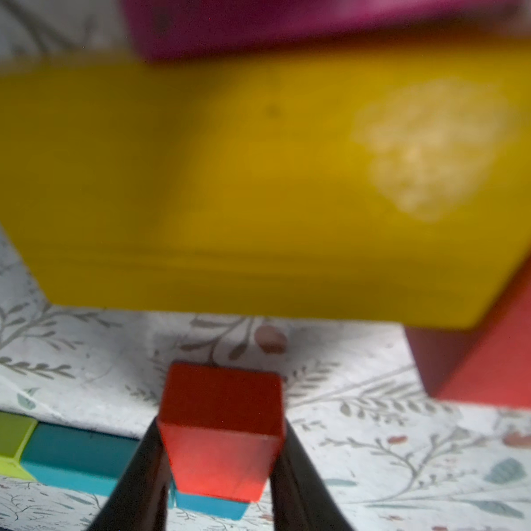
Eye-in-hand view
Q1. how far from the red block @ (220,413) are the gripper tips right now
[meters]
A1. 0.031 meters

